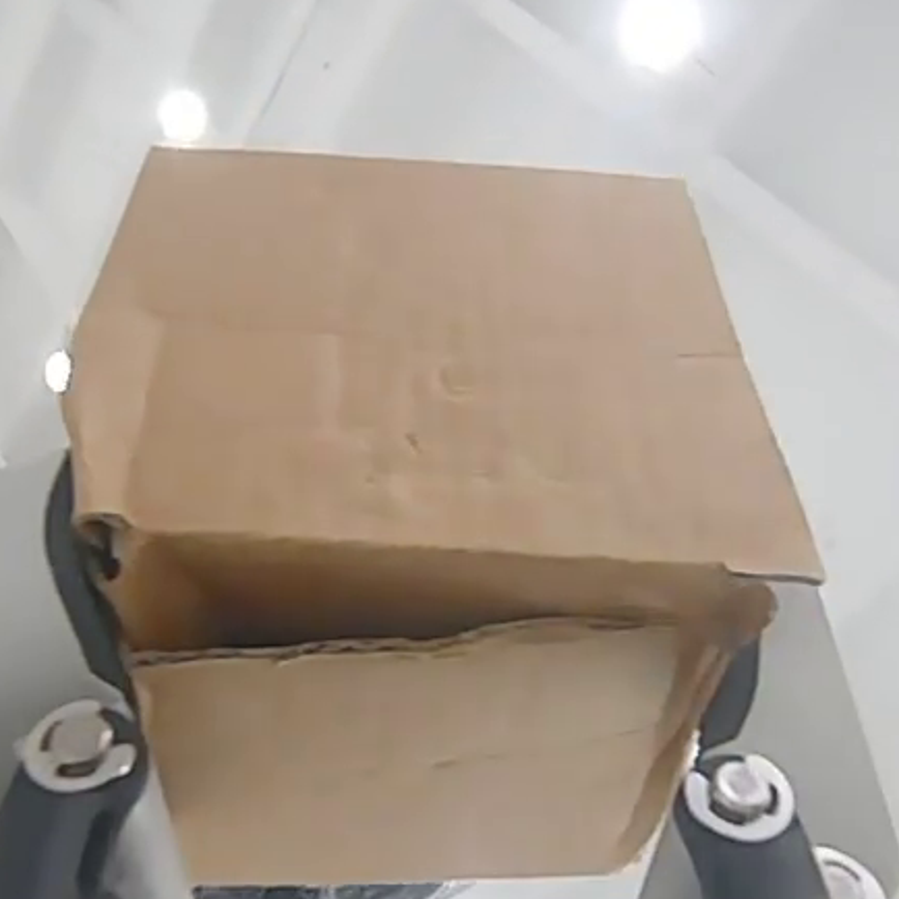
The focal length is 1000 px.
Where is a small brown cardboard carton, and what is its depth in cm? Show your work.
Position in the image: (438, 502)
Edges: (82, 523), (796, 496)
Apparent span = √((796 − 82)² + (523 − 496)²) = 715 px
Physical span ≈ 7.3 cm
Depth = focal length × physical span / apparent span = 1000 × 7.3 / 715 = 10.2 cm
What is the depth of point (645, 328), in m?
0.120
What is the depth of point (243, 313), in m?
0.116
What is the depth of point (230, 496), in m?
0.098
